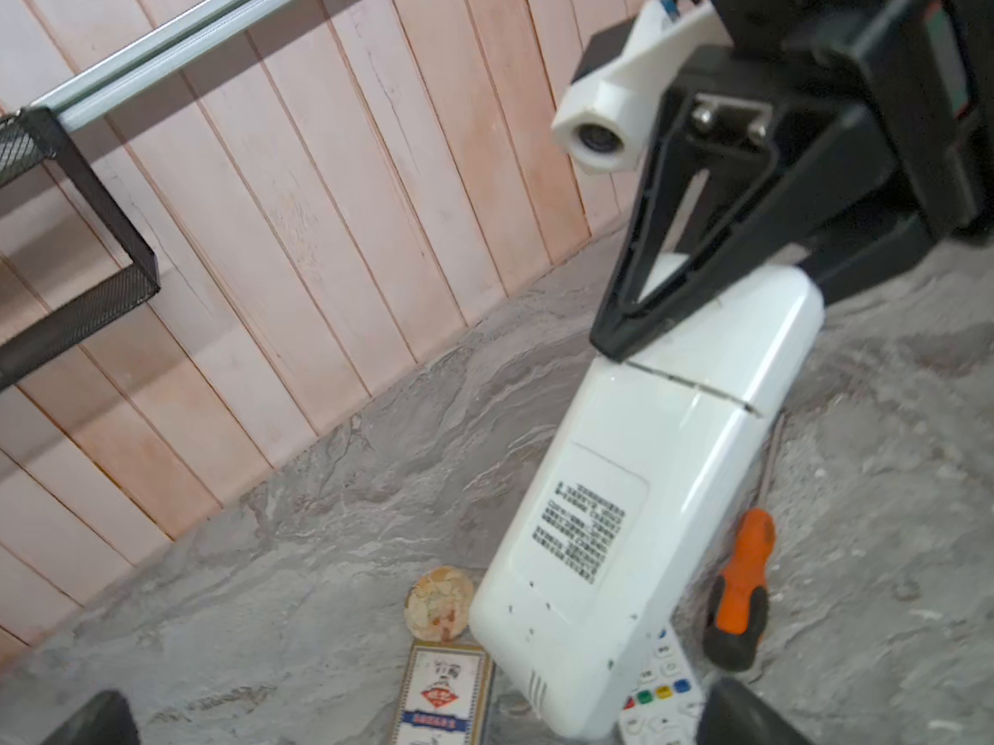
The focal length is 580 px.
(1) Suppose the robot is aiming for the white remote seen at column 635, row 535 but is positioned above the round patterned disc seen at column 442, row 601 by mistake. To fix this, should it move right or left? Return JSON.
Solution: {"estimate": "right"}
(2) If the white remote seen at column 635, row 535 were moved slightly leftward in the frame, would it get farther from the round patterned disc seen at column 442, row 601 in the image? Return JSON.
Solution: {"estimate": "no"}
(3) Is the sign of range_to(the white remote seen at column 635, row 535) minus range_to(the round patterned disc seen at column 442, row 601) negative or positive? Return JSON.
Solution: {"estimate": "negative"}
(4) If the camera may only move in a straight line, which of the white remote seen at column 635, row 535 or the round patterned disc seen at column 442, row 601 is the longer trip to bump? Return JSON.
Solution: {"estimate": "the round patterned disc"}
